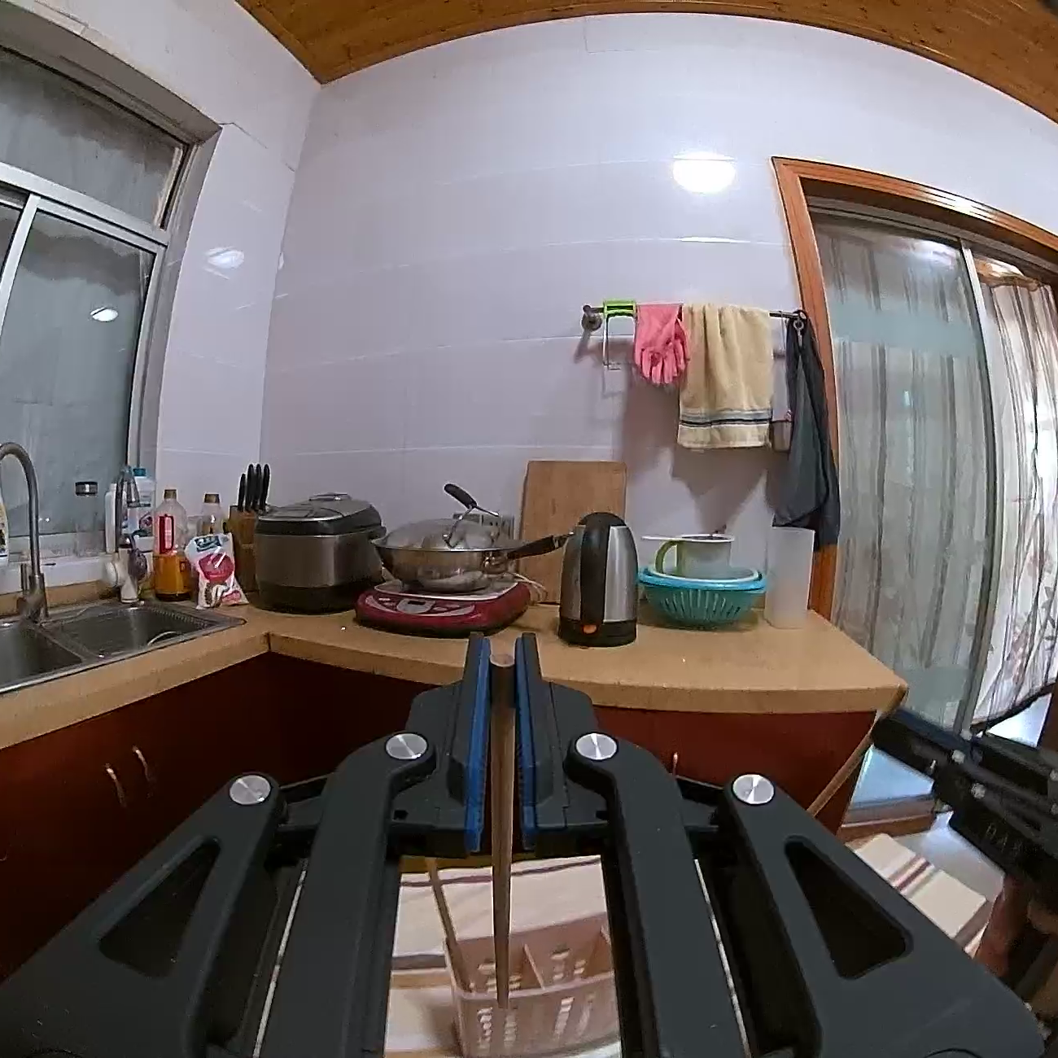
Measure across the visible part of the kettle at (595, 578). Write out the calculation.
Real size ≈ 13.6 cm
Endpoints: (561, 577), (636, 580)
Size in pixels = √((636 - 561)² + (580 - 577)²) = 75 px
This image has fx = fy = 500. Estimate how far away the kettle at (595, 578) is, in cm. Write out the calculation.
Depth = focal length · real size / size in pixels = 500 · 13.6 / 75 = 90.7 cm
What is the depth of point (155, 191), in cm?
112.0
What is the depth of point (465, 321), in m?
1.352
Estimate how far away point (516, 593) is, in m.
1.077
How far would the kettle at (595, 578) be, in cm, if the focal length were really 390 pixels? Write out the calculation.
Depth = focal length · real size / size in pixels = 390 · 13.6 / 75 = 70.7 cm
